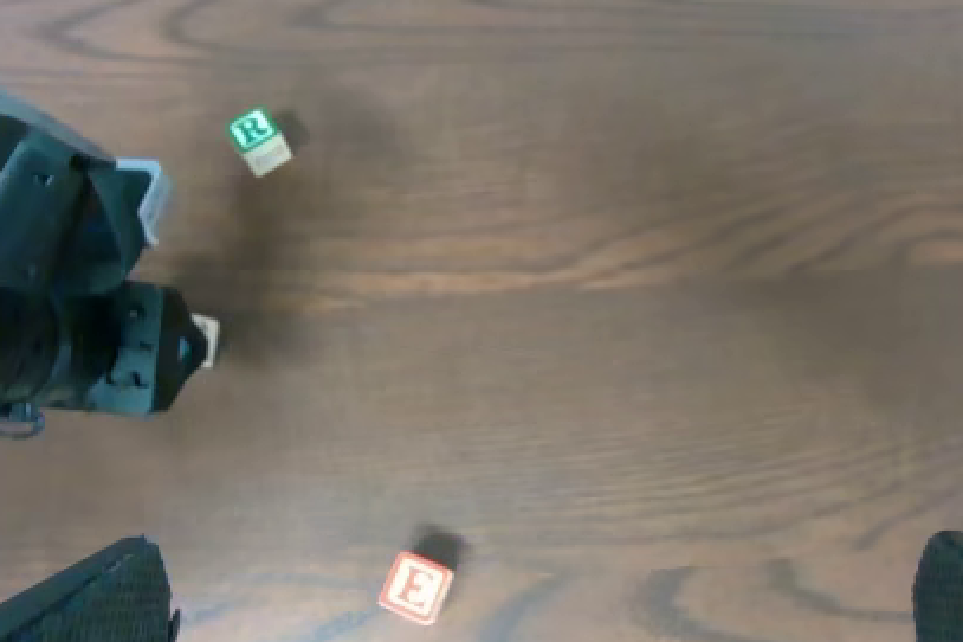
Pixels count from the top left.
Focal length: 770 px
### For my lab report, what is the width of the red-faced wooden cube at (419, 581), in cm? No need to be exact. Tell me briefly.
The width of the red-faced wooden cube at (419, 581) is 3cm.

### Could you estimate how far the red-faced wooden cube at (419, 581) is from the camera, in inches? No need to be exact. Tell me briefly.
The distance from the camera to the red-faced wooden cube at (419, 581) is 16in.

